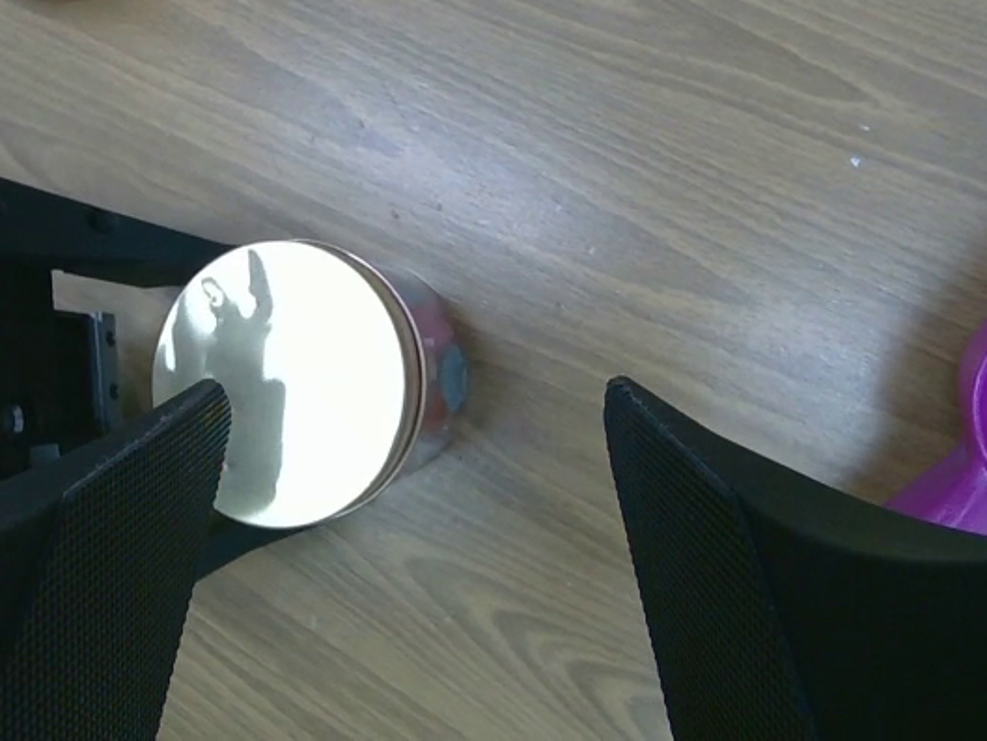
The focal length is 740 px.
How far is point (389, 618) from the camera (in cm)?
26.5
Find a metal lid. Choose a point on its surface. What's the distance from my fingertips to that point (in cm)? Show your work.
Where the fingertips would meet: at (411, 394), depth ~ 14.9 cm
Metal lid: at (310, 349), depth ~ 20.4 cm
Forward = object depth - fingertip depth = 20.4 - 14.9 = 5.5 cm
Right of the fingertips ~ -3.0 cm
Down from the fingertips ~ -0.5 cm
Straight-line distance = sqrt(forward**2 + right**2 + down**2) = sqrt(5.5**2 + (-3.0)**2 + (-0.5)**2) = 6.3 cm
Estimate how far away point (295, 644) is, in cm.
27.5
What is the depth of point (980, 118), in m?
0.221
